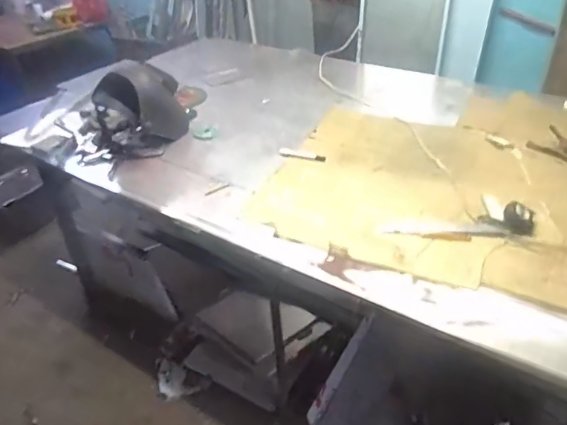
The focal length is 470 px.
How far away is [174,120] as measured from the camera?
1.484 meters

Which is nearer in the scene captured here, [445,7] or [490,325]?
[490,325]

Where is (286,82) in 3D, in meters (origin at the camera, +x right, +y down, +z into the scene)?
(0.012, -0.517, 1.855)

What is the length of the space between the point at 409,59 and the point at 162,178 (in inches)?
53.68

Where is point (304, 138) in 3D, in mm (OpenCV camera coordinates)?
(66, -234, 1479)

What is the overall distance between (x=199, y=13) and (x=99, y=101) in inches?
55.74

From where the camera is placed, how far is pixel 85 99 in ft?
5.723

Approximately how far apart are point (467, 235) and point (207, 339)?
1112 mm

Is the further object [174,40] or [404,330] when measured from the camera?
[174,40]

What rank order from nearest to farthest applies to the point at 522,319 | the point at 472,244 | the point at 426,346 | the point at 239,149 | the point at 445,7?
the point at 522,319 < the point at 472,244 < the point at 239,149 < the point at 426,346 < the point at 445,7

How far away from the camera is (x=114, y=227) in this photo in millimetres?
2275

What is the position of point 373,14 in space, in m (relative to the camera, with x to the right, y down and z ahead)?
(0.413, -0.910, 2.144)

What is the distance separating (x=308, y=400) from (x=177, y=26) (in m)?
2.069

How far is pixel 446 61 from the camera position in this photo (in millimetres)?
2088

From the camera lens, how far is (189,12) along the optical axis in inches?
103.00

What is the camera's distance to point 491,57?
2.099 meters

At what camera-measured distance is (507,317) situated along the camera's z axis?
0.893m

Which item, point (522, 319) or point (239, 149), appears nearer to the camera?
point (522, 319)

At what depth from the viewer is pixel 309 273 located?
3.254 ft

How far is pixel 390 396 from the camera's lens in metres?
1.609

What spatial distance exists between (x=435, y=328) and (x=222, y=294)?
1.173 m

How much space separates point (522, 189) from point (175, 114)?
3.365 ft

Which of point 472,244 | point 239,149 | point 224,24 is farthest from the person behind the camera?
point 224,24
